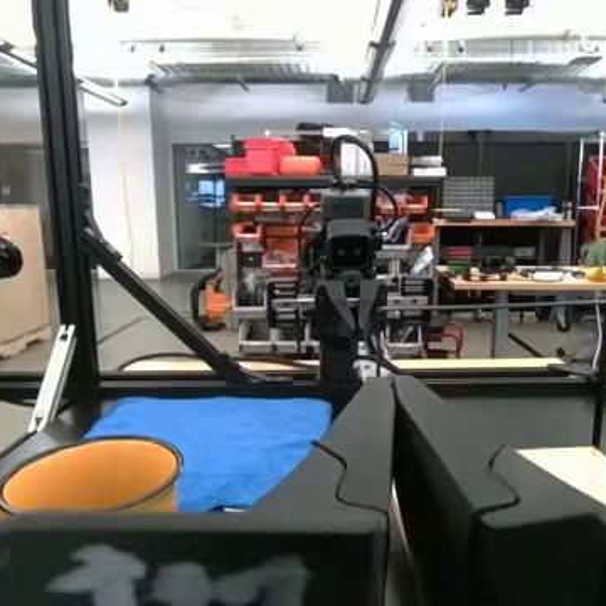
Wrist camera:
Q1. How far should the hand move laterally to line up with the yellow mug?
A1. left: 17.4 cm

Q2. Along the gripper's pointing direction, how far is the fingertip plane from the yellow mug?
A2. 22.4 cm

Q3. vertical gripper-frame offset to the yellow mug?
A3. down: 19.3 cm

